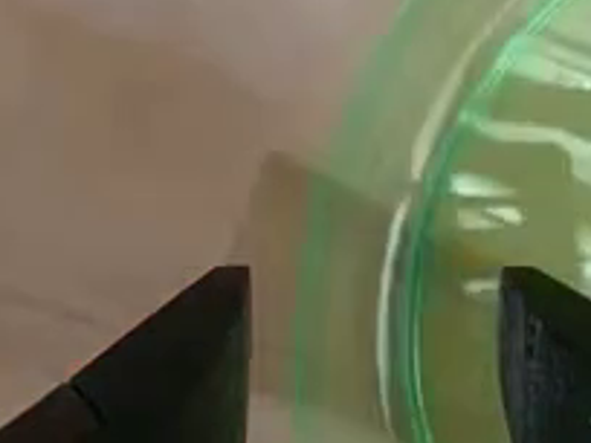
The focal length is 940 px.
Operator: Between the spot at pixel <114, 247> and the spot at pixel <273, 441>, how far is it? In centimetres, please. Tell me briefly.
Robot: That's roughly 3.6 cm.
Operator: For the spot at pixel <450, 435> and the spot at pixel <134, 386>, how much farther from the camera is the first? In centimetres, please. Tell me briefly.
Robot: Just about 6.6 cm.
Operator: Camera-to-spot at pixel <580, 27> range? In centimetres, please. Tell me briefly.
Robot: The spot at pixel <580, 27> sits about 13.1 cm away.
